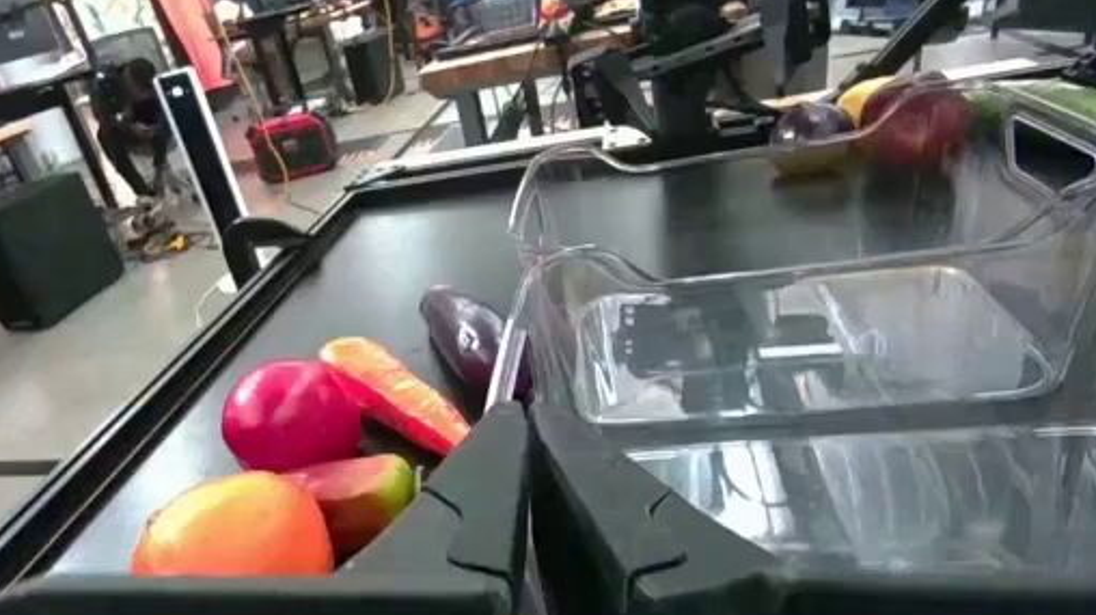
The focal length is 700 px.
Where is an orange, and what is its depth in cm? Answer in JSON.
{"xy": [240, 527], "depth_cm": 25.7}
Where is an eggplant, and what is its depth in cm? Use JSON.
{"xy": [467, 324], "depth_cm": 41.2}
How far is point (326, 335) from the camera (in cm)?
52.7
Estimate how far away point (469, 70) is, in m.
1.818
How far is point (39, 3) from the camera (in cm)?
390.0
